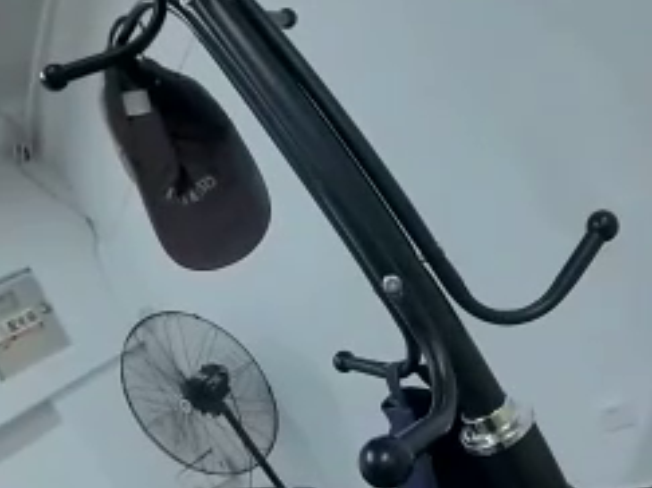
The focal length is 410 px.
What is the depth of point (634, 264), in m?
0.795
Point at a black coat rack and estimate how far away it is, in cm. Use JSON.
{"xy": [304, 135], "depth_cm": 26.2}
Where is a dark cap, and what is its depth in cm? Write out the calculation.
Position in the image: (178, 180)
Endpoints: (135, 184), (238, 137)
Apparent span = sqrt((238 - 135)^2 + (184 - 137)^2) = 113 px
True span: about 13.4 cm
Distance from the camera = focal length * true span / apparent span = 410 * 13.4 / 113 = 48.6 cm
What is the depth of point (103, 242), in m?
2.498
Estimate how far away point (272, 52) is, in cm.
28.0
